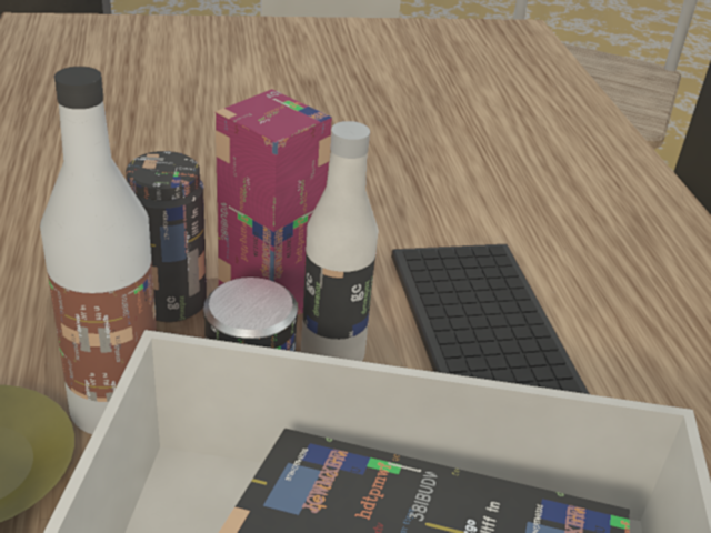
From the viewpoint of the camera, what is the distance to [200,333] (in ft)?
2.770

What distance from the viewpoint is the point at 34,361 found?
798 mm

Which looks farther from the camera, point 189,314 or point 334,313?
point 189,314

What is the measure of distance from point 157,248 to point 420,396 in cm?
28.6

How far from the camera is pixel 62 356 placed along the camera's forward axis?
2.303ft

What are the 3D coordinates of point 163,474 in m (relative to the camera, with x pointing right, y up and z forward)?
(-0.150, -0.163, 0.703)

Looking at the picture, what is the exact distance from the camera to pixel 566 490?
0.693m

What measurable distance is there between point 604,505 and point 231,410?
281mm

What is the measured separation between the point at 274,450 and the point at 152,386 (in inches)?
4.44

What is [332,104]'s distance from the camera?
1.251 meters

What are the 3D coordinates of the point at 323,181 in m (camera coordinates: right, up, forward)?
(-0.029, 0.077, 0.808)

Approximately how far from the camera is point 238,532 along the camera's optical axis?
0.558 m

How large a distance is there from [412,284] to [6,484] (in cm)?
42.1

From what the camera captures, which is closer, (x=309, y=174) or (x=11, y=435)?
(x=11, y=435)

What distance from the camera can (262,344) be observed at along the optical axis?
693 mm

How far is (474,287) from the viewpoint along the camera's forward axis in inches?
35.74

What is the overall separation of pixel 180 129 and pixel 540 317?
54.6cm

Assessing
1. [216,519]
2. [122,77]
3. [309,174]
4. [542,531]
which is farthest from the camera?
[122,77]

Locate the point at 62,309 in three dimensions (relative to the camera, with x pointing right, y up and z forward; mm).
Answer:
(-216, -32, 663)

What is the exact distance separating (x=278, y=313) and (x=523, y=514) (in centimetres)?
24.2

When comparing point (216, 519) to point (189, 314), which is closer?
point (216, 519)

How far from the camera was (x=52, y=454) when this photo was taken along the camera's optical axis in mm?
699

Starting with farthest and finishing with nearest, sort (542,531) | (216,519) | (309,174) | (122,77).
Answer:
(122,77), (309,174), (216,519), (542,531)
